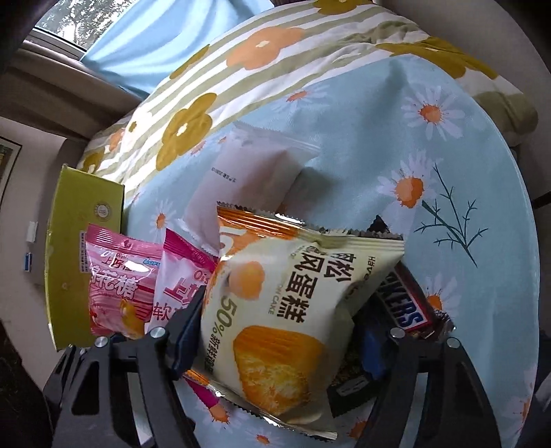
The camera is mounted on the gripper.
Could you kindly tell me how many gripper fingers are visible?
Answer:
There are two gripper fingers visible.
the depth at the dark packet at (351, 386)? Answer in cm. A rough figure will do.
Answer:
10 cm
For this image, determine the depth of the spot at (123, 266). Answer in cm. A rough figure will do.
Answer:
15 cm
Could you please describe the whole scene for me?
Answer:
A black gripper is holding a shiny orange and clear snack packet above a table covered with a light blue, daisy-patterned cloth. Pinkish-red packaging, a whitish packet and a dark packet lie behind it, with a yellow-green box at the left. A striped cushion with large flowers is visible beyond the table.
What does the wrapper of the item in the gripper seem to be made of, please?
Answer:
Thin, shiny plastic film
